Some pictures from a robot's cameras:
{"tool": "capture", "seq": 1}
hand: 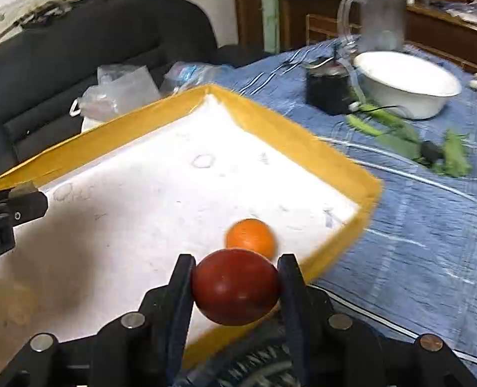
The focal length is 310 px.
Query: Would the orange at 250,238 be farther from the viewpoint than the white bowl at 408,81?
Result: No.
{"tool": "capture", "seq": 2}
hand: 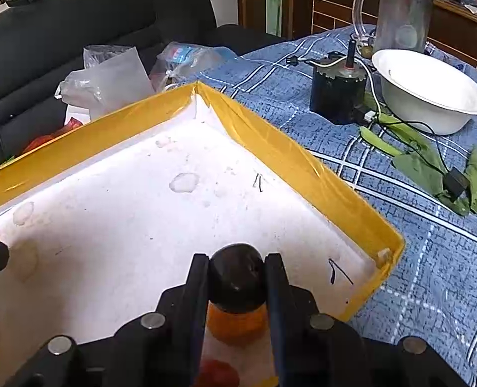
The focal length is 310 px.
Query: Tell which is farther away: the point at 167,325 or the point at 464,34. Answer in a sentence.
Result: Between the point at 167,325 and the point at 464,34, the more distant from the lens is the point at 464,34.
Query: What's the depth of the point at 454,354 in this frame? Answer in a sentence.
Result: From where the picture was taken, the point at 454,354 is about 14.4 cm away.
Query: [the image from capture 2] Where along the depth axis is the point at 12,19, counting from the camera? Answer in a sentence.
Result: The estimated depth of the point at 12,19 from the camera is 61.5 cm.
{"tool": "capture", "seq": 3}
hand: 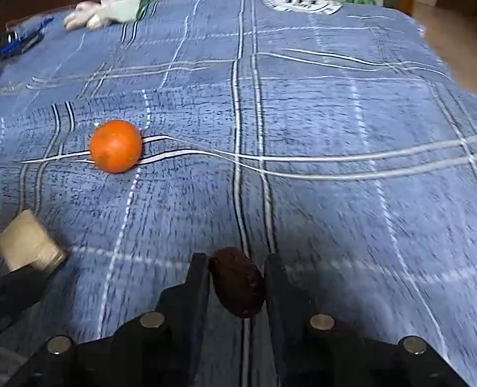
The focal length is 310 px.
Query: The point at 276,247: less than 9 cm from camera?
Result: No.
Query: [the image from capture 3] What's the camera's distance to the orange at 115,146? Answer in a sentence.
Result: The z-distance from the camera to the orange at 115,146 is 17.8 cm.
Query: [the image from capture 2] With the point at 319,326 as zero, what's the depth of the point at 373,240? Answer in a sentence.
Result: Compared with the point at 319,326, the point at 373,240 is farther from the lens by 10.8 cm.
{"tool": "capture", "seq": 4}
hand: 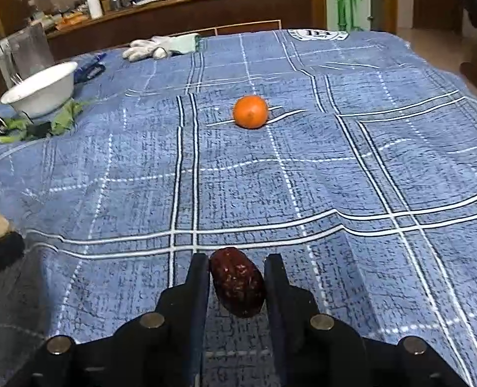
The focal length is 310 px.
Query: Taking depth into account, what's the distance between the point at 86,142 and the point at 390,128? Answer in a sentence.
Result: Between the point at 86,142 and the point at 390,128, the distance is 30.8 cm.
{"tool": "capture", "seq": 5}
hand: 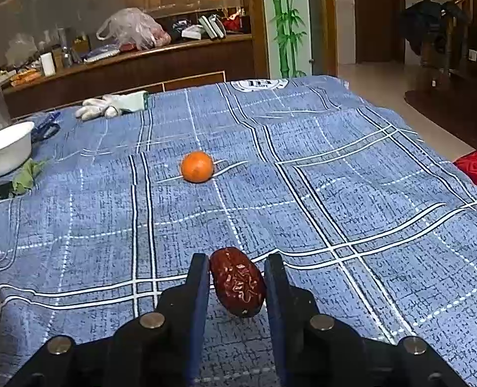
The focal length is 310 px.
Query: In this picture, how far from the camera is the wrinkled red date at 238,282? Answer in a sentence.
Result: The wrinkled red date at 238,282 appears at a camera distance of 11.4 cm.
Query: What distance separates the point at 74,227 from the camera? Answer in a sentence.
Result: The depth at the point at 74,227 is 27.8 cm.
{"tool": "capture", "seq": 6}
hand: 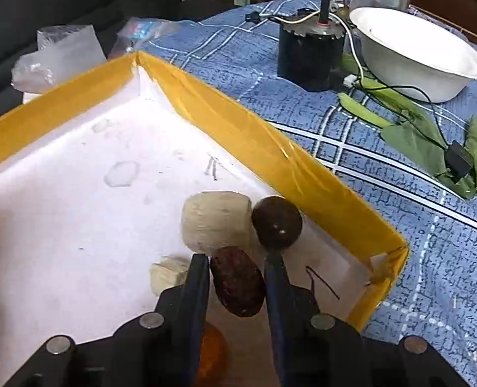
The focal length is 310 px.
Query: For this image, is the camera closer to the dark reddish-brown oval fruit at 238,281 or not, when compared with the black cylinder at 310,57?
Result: Yes.
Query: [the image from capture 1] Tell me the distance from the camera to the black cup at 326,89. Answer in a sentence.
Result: The black cup at 326,89 appears at a camera distance of 34.0 cm.
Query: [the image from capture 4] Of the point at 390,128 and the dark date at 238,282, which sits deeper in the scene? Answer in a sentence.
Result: Of the point at 390,128 and the dark date at 238,282, the one farther from the camera is the point at 390,128.
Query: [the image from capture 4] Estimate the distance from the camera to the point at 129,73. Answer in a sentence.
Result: The range from the camera to the point at 129,73 is 49.5 cm.
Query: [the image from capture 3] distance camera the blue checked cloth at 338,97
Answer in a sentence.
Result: The camera sees the blue checked cloth at 338,97 at a depth of 20.7 cm.
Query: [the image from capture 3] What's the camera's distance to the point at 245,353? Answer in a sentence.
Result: From the look of it, the point at 245,353 is 12.0 cm from the camera.
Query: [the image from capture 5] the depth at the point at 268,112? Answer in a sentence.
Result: The photo places the point at 268,112 at a depth of 49.0 cm.
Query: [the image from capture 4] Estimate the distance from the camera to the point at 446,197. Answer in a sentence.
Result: The range from the camera to the point at 446,197 is 19.9 cm.
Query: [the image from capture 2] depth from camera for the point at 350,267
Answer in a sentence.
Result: The camera sees the point at 350,267 at a depth of 19.5 cm.
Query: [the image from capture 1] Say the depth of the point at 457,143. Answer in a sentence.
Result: The camera's distance to the point at 457,143 comes out to 28.8 cm.
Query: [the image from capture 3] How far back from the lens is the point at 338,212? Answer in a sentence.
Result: The depth of the point at 338,212 is 16.2 cm.
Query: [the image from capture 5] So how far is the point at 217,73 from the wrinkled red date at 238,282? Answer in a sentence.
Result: Going straight from the point at 217,73 to the wrinkled red date at 238,282 covers 94.2 cm.
